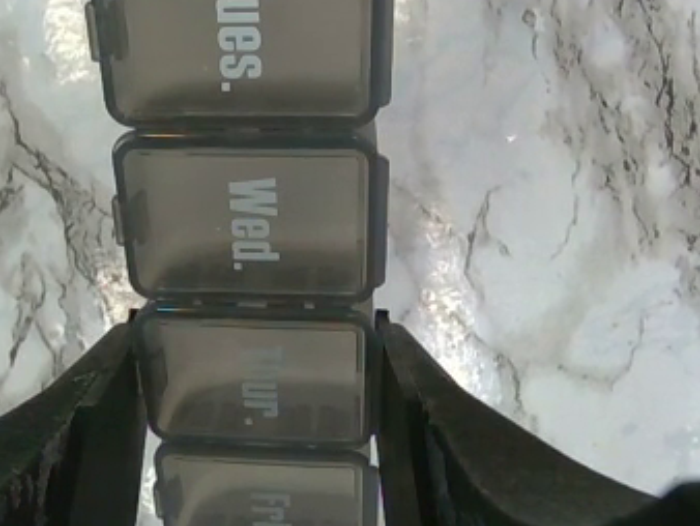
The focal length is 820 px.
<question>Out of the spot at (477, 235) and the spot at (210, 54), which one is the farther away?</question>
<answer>The spot at (477, 235).</answer>
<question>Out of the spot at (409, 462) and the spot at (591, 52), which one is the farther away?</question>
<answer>The spot at (591, 52).</answer>
